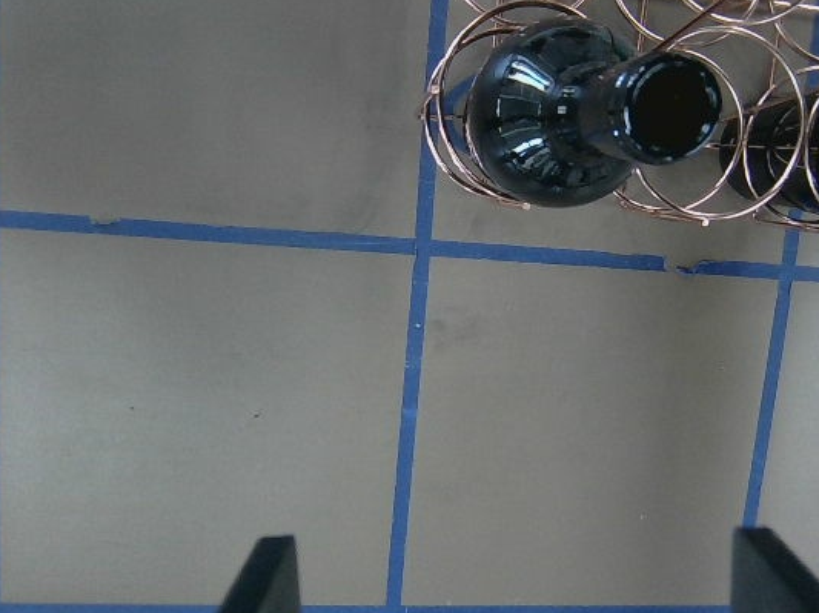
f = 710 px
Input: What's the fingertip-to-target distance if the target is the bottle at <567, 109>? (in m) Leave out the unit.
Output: 0.140
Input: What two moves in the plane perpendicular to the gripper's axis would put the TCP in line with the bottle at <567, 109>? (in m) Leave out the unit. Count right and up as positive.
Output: 0.024, 0.109
